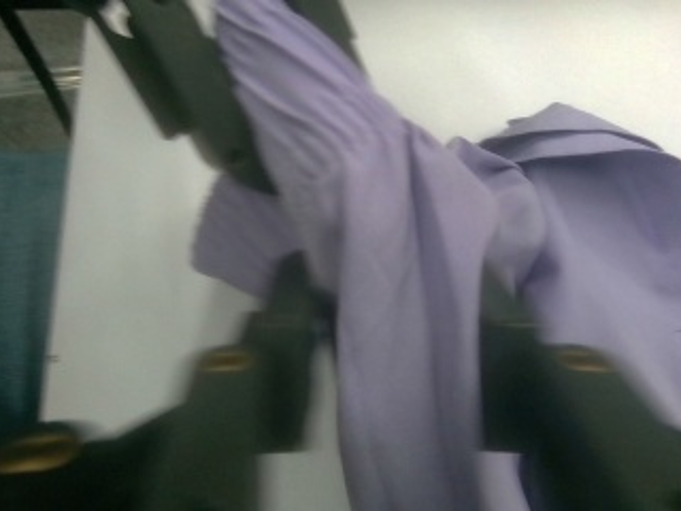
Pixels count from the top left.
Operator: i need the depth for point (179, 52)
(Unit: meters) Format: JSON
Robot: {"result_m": 0.089}
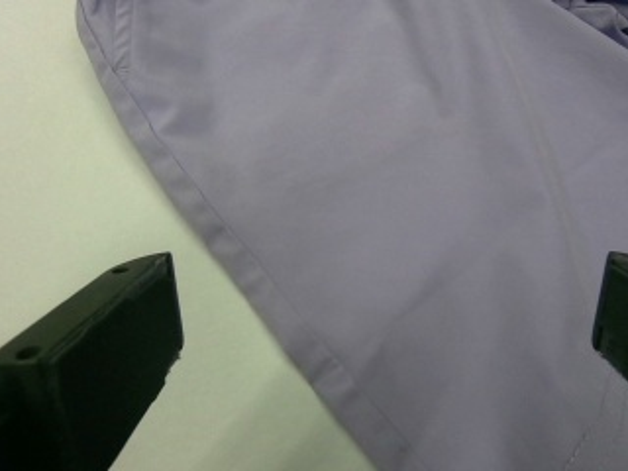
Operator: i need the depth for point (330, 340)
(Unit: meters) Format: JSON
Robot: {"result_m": 0.147}
